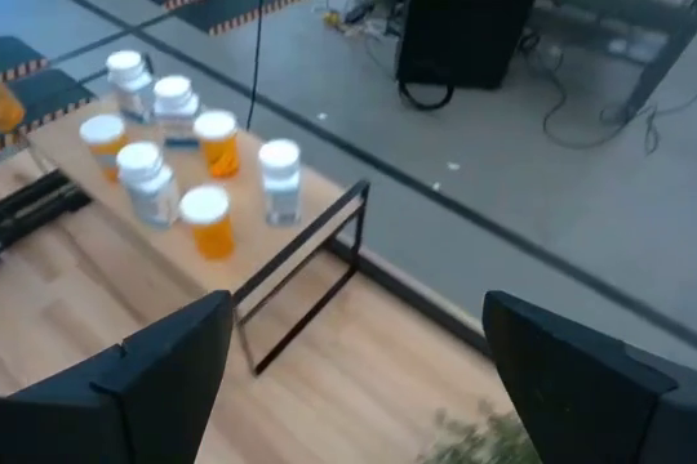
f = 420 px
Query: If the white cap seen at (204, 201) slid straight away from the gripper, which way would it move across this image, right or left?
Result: Left
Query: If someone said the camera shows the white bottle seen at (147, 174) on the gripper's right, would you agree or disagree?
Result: Disagree
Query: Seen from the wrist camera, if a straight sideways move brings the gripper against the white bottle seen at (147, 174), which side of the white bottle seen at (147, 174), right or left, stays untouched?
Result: Left
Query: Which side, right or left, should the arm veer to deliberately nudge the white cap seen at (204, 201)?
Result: Left
